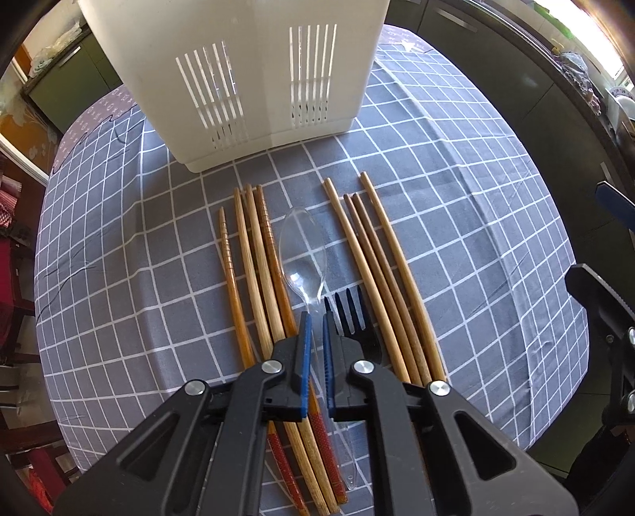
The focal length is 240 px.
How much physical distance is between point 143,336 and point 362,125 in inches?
9.02

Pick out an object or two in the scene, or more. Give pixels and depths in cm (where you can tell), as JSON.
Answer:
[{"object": "clear spoon", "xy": [304, 254]}, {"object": "bin", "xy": [254, 79], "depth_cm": 9.9}]

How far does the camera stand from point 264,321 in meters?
0.134

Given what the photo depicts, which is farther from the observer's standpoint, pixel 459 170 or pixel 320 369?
pixel 459 170

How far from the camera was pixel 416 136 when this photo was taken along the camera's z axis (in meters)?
0.175

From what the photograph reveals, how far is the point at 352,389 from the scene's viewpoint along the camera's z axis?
7.2cm

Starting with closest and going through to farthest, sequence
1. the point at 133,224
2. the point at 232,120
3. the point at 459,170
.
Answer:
the point at 232,120, the point at 133,224, the point at 459,170

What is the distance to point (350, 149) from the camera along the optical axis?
16.8 cm

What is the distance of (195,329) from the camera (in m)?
0.134

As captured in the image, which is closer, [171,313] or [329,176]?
[171,313]

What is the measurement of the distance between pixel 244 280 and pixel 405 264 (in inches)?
3.90

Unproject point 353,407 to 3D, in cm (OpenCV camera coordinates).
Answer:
(1.2, 4.7, 6.7)

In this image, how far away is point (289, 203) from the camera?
0.155 meters

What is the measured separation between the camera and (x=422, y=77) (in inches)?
8.04

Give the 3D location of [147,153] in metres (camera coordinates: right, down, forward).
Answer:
(-0.150, -0.094, 0.164)

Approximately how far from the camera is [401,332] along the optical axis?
13.5 centimetres

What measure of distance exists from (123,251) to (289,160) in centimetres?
14.4

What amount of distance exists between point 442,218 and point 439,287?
5.1 centimetres
